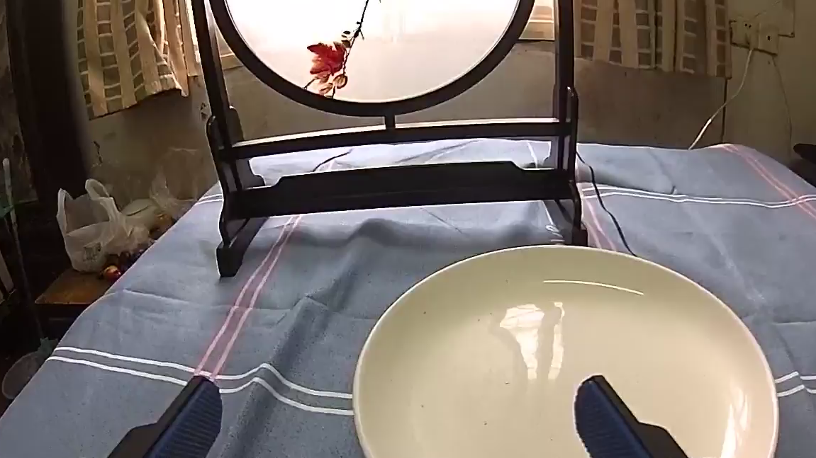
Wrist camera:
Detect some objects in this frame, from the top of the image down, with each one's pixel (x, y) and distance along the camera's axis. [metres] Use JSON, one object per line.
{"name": "white plastic bag", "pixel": [182, 175], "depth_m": 1.194}
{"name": "white plastic bag", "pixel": [93, 228], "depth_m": 0.939}

